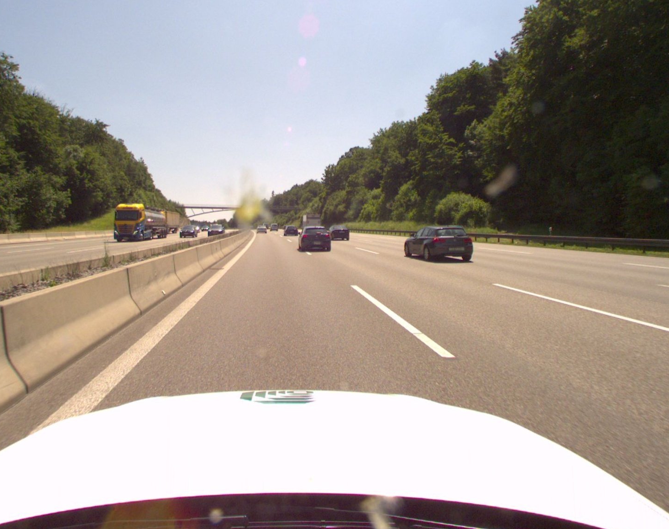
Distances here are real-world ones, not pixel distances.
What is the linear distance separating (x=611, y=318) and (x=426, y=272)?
694cm

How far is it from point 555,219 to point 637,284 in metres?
44.9

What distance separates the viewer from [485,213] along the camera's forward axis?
5383cm

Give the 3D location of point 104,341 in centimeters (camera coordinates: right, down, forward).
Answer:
(-305, 101, 567)

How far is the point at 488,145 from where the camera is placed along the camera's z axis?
2503 inches

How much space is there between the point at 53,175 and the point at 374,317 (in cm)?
7728

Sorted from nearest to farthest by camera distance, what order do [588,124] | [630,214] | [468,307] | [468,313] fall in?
1. [468,313]
2. [468,307]
3. [630,214]
4. [588,124]

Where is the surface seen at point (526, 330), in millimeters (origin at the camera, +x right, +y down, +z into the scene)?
(2603, 877, 6838)

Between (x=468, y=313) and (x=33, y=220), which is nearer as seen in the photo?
(x=468, y=313)

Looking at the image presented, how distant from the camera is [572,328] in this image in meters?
7.00

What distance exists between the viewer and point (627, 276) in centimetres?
1400

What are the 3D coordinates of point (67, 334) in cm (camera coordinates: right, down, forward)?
(-308, 80, 489)

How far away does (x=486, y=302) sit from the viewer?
365 inches

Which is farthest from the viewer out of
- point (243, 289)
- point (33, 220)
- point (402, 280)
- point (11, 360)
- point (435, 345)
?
point (33, 220)

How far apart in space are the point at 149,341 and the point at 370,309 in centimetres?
399

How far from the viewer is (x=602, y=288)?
1120 centimetres

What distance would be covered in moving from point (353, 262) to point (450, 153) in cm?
5417

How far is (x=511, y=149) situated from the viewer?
57.7 meters

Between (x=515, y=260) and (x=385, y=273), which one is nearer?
(x=385, y=273)

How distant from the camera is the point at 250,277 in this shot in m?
12.8

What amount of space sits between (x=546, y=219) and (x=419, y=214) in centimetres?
1988

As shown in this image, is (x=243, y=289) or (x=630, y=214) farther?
(x=630, y=214)

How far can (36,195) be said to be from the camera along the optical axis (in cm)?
6180
